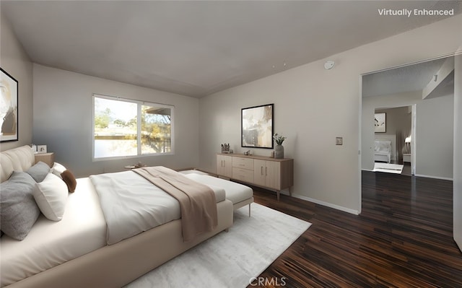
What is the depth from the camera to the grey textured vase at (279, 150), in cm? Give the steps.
Edge pixels: (279, 144), (279, 158)
True size across the view ≈ 29.1 cm
Size in the image = 158 - 144 = 14 px
Focal length ≈ 170 px
Depth = focal length × true size / size in the image = 170 × 29.1 / 14 = 353.4 cm
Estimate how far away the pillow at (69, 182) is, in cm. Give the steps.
Edge pixels: (63, 171), (74, 191)
True size across the view ≈ 27.9 cm
Size in the image = √((74 - 63)² + (191 - 171)²) = 23 px
Depth = focal length × true size / size in the image = 170 × 27.9 / 23 = 206.2 cm
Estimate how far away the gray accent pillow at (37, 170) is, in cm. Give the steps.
Edge pixels: (46, 163), (32, 178)
True size across the view ≈ 22.6 cm
Size in the image = √((46 - 32)² + (178 - 163)²) = 21 px
Depth = focal length × true size / size in the image = 170 × 22.6 / 21 = 183.0 cm
